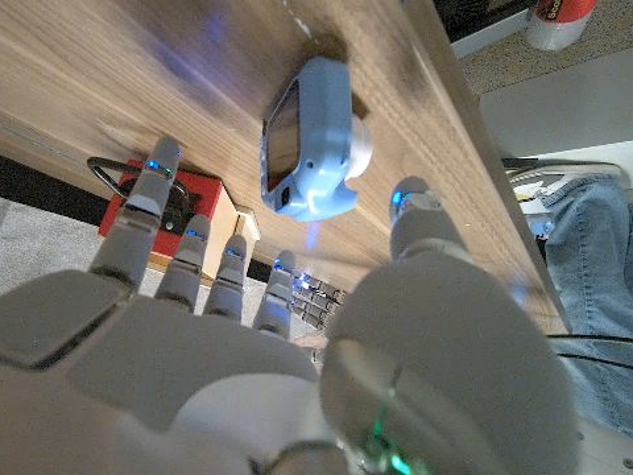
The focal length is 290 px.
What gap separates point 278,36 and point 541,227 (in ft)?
5.645

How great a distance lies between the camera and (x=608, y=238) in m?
1.052

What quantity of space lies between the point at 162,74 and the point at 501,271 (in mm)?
388

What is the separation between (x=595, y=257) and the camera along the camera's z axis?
3.401 ft

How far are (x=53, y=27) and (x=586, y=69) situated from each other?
1.455 metres

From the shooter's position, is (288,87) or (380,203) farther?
(380,203)

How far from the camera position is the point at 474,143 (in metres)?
0.179

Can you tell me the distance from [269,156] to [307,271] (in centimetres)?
64.9

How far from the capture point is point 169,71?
168 mm

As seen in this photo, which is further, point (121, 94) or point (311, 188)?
point (121, 94)

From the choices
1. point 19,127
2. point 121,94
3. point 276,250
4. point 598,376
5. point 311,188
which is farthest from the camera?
point 598,376

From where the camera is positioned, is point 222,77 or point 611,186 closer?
point 222,77

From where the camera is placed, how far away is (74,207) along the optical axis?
1.819 ft

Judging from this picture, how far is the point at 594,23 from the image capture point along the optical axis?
40.45 inches

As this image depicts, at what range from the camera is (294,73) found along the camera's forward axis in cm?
15.1

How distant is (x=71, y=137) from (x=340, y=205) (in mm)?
346

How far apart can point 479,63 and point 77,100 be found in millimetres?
1368

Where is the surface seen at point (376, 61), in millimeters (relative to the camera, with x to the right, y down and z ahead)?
(25, -71, 135)

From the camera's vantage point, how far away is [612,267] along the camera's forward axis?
102.0 centimetres

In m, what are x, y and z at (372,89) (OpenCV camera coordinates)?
(0.026, -0.067, 0.151)

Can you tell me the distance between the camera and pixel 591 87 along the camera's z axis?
1.083 meters

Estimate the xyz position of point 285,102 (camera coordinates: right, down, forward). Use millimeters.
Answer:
(-17, -64, 152)

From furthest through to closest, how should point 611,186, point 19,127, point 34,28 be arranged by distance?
point 611,186
point 19,127
point 34,28
